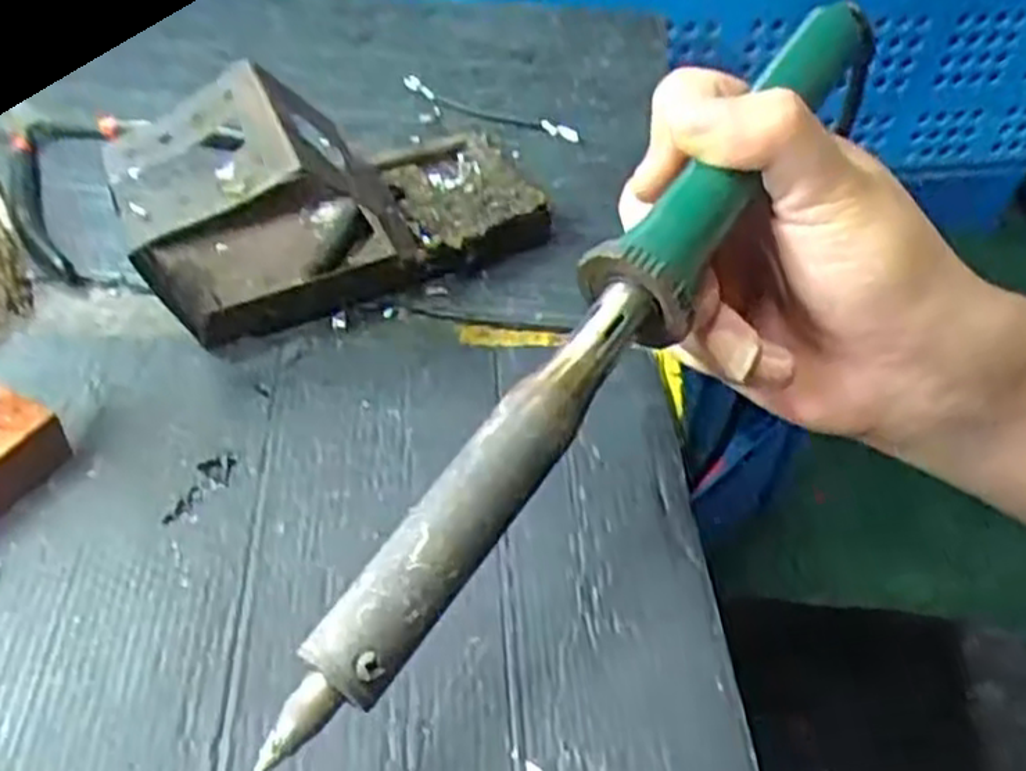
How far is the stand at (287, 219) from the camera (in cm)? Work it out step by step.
Edge pixels: (135, 270), (506, 151)
Real span ≈ 15.8 cm
Apparent span = √((506 - 135)² + (270 - 151)²) = 390 px
Focal length ≈ 960 px
Depth = focal length · real span / apparent span = 960 · 15.8 / 390 = 38.9 cm
